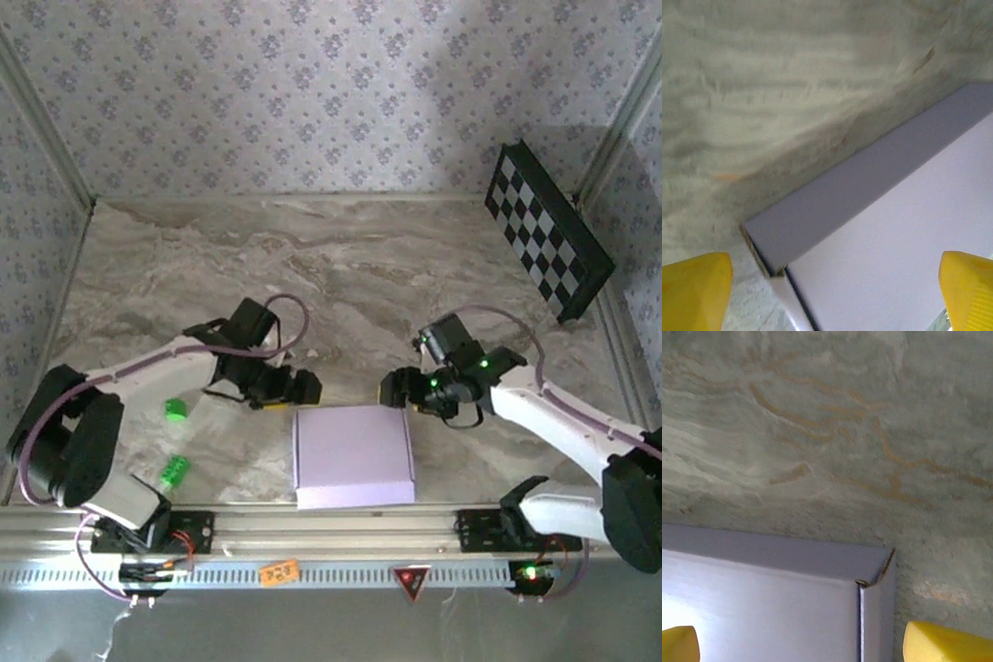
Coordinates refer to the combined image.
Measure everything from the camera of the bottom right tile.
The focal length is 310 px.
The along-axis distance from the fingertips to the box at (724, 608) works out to four centimetres.
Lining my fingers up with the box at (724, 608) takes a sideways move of three centimetres left.
